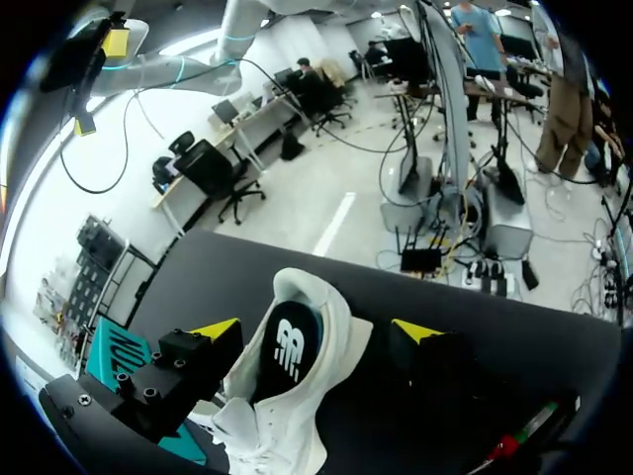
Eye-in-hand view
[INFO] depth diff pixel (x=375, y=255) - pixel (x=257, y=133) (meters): -2.15
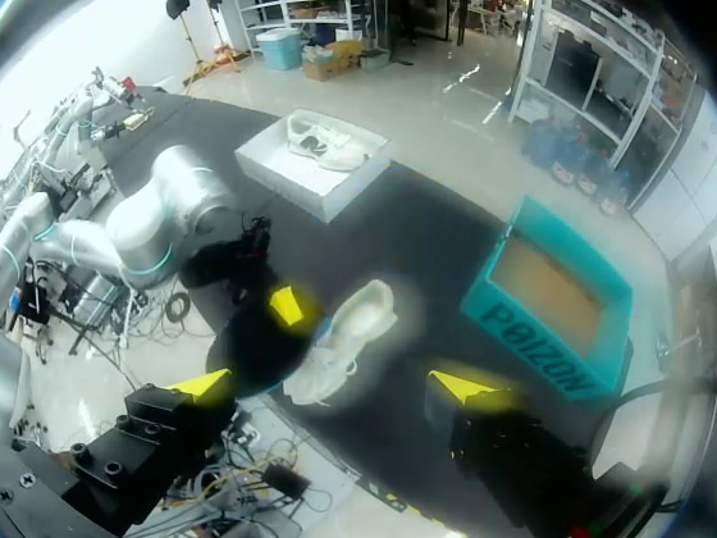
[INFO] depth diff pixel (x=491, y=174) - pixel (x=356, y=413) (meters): 1.36
